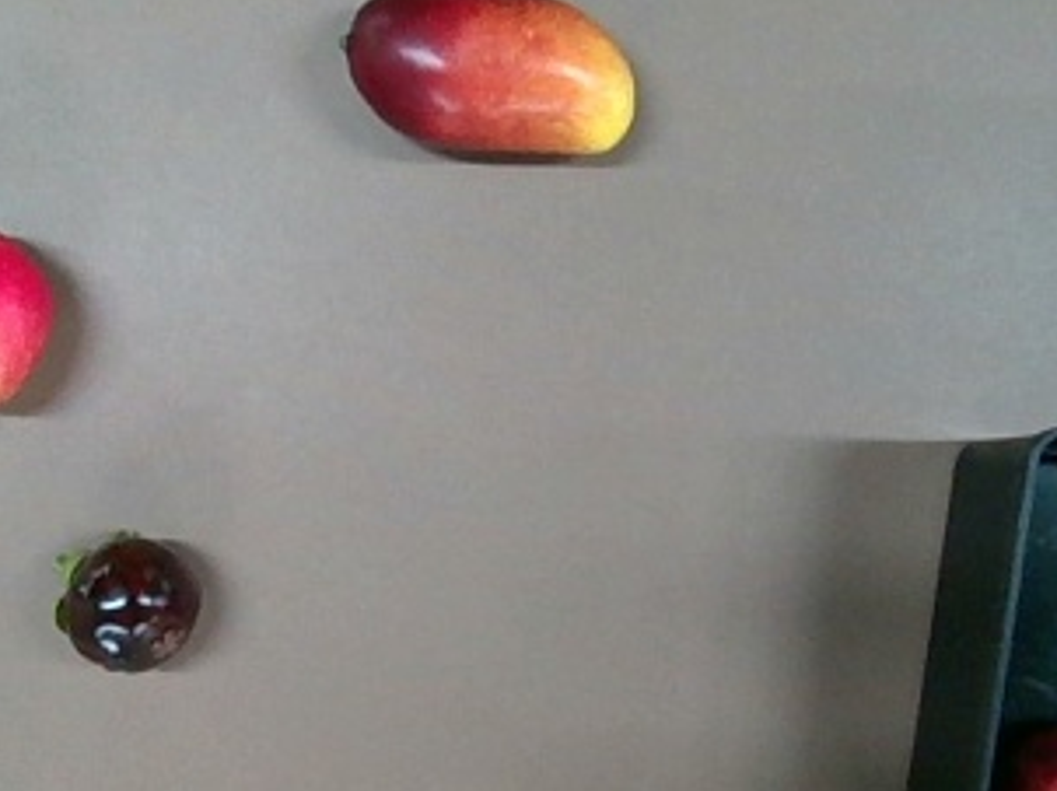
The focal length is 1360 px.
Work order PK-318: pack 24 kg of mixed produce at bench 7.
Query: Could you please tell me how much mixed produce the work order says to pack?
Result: 24 kg
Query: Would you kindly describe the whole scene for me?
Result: Several fruit-like items are spread out on a plain surface, with one of them cut off by the left edge of the picture. Part of a dark container is visible at the lower right, with something reddish inside it.
Query: Determine the physical width of the dark round fruit located at 134,607.
Result: About 0.060 m
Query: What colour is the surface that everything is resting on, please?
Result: The surface is a plain grey.
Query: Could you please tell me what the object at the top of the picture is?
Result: It looks like a mango-like fruit.
